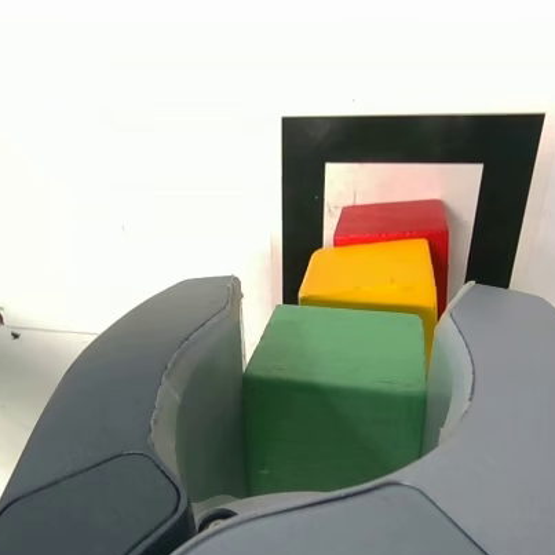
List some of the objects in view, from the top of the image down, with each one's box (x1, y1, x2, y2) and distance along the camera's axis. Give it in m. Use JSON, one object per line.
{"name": "red cube", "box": [333, 200, 449, 315], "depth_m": 0.203}
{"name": "yellow cube", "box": [299, 238, 437, 361], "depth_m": 0.163}

